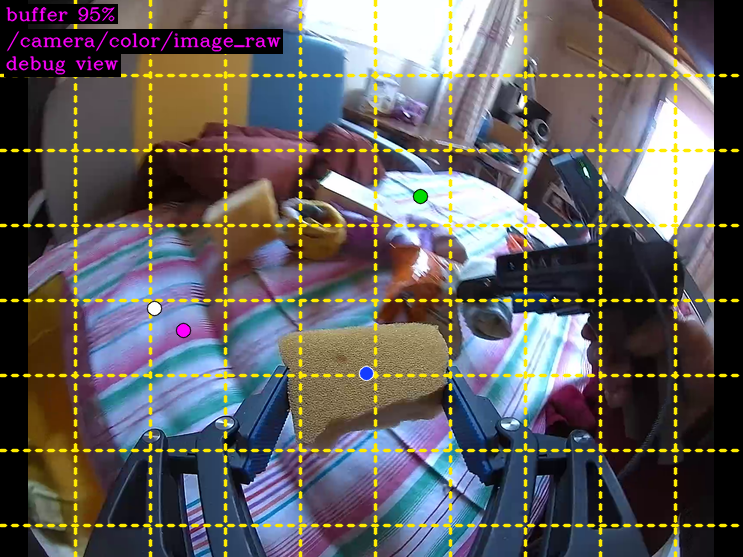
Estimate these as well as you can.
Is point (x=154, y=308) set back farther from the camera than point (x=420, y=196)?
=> no
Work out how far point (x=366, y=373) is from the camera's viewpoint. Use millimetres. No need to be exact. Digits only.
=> 109
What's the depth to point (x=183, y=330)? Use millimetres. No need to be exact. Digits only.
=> 183
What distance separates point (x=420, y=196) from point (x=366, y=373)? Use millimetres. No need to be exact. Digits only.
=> 469
